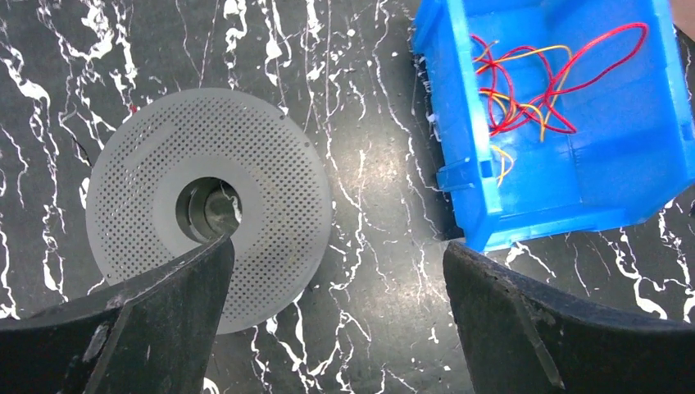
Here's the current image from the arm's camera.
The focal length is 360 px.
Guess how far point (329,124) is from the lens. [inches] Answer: 13.9 in
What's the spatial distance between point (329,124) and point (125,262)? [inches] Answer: 8.5 in
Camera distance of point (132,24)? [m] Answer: 0.354 m
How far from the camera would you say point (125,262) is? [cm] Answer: 28.2 cm
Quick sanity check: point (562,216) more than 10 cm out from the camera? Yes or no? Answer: yes
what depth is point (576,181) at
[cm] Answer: 34.9 cm
